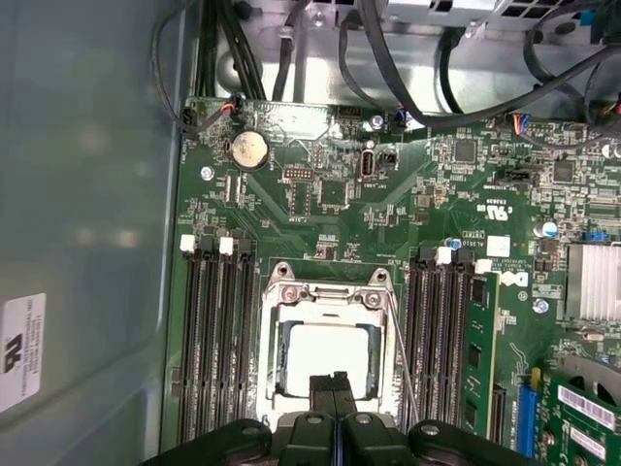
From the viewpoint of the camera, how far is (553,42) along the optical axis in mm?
237

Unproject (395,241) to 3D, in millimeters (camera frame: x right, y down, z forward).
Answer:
(49, 2, 218)

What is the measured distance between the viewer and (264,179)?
0.717 feet

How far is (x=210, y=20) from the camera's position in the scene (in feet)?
0.764

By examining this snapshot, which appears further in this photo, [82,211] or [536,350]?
[536,350]

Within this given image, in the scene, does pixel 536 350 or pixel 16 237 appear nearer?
pixel 16 237

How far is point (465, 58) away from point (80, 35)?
208mm

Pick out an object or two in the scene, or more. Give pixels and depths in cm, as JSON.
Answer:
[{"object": "cpu cover", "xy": [326, 303], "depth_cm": 21.2}]

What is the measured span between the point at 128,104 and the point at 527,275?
223 mm

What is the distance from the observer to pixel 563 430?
0.184 metres

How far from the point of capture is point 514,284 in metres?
0.219

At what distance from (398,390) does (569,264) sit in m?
0.121

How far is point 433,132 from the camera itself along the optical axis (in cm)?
22.0

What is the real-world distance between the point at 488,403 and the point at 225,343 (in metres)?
0.138

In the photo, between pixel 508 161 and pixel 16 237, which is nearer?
pixel 16 237

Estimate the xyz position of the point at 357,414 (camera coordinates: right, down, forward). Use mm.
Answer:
(15, 53, 115)

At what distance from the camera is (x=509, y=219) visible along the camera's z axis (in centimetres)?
21.9

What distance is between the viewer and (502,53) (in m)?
0.235
